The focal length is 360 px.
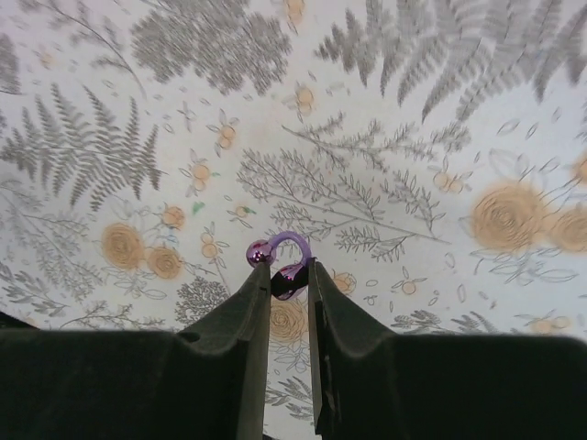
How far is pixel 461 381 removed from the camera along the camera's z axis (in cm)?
3.2

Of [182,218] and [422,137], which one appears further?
[182,218]

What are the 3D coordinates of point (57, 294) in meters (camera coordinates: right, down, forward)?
(-0.217, 0.065, 0.328)

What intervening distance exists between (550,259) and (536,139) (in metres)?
0.08

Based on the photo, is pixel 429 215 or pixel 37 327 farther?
pixel 37 327

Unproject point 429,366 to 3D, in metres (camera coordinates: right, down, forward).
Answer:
(0.012, 0.013, 0.033)

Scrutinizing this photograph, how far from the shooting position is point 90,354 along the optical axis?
0.03 meters

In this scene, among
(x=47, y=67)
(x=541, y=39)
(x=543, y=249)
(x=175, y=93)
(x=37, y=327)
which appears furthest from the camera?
(x=37, y=327)

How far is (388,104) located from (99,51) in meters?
0.22

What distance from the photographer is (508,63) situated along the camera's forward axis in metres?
0.21

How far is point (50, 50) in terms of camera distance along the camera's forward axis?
281mm

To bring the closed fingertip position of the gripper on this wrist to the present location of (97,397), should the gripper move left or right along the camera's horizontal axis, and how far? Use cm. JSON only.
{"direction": "left", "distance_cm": 1.6}

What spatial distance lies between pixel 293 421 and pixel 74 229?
0.25m

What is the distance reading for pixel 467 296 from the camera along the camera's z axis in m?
0.24

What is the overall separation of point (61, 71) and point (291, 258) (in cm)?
23.4

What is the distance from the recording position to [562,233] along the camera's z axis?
0.22m

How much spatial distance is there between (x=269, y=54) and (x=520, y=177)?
0.18 metres

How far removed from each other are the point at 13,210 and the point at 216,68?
231 millimetres

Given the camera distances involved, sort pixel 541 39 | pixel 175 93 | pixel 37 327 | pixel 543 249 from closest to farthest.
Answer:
pixel 541 39 < pixel 543 249 < pixel 175 93 < pixel 37 327

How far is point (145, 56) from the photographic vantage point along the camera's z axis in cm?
26.4

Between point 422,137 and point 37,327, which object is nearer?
point 422,137

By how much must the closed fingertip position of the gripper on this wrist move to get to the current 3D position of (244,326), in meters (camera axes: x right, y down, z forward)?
(-0.010, 0.004, -0.067)

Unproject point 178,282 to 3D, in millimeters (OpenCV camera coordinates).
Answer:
(-95, 48, 295)

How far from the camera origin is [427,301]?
9.92 inches

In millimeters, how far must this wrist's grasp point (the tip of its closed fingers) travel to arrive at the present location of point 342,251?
116

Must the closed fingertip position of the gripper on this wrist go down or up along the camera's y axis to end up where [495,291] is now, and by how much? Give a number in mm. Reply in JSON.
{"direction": "down", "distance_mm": 27}

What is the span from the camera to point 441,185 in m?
0.23
